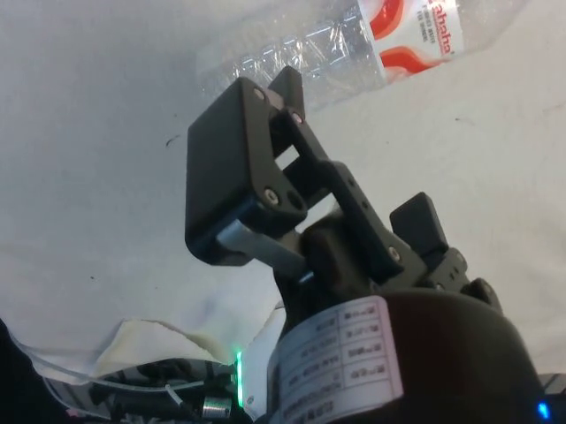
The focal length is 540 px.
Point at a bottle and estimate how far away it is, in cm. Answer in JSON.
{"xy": [350, 48], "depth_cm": 31.0}
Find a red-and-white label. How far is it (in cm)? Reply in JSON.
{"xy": [416, 34], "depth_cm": 30.0}
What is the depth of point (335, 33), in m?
0.307
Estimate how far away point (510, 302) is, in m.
0.643
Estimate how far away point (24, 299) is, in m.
0.586
